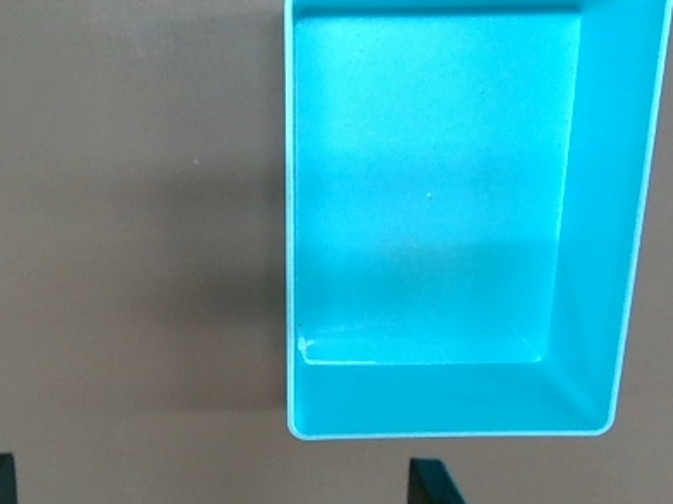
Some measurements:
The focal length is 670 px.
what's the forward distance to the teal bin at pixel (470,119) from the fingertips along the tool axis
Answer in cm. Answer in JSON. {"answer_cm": 37.7}
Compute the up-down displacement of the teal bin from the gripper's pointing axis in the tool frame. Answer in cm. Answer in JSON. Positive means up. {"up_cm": 10.7}
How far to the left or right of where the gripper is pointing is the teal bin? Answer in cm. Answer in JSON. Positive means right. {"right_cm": 18.0}
